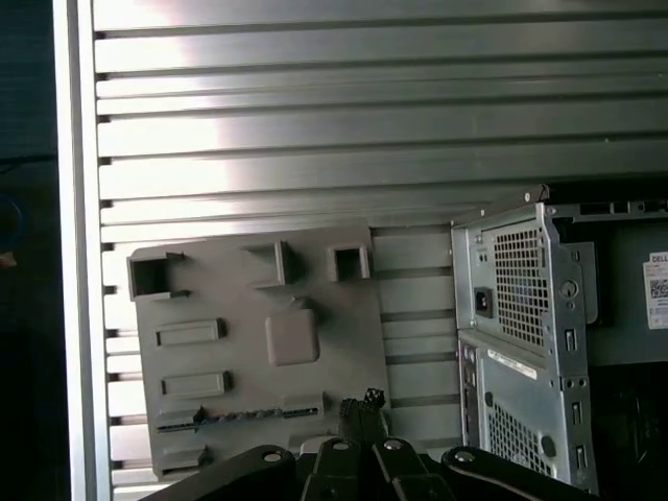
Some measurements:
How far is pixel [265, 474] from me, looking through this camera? 0.098 m.
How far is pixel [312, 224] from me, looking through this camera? 0.382 m.
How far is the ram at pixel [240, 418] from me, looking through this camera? 0.361 m.
